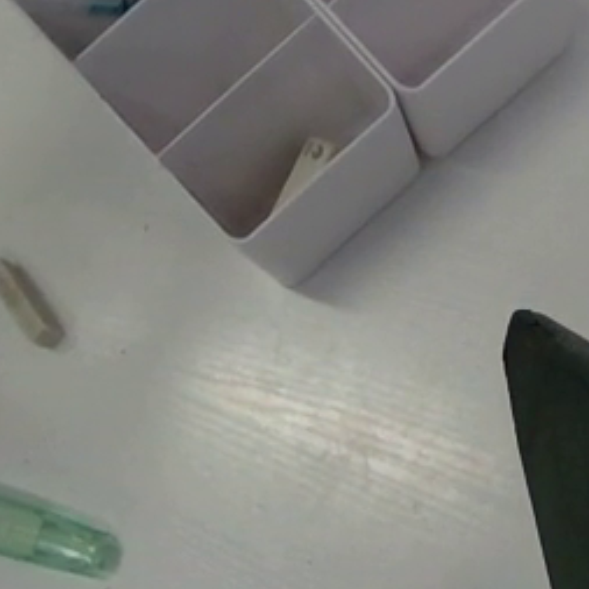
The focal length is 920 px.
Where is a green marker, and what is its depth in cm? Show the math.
Location: (5, 522)
Opposite edges: (32, 561), (49, 503)
Span in the image = √((49 − 32)² + (561 − 503)²) = 60 px
Actual span ≈ 2.7 cm
Depth = focal length × actual span / span in the image = 920 × 2.7 / 60 = 41.4 cm
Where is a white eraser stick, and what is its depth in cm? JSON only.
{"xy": [10, 280], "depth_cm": 47.9}
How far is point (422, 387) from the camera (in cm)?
40.7
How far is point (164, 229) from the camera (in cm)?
48.0
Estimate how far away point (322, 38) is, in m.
0.389
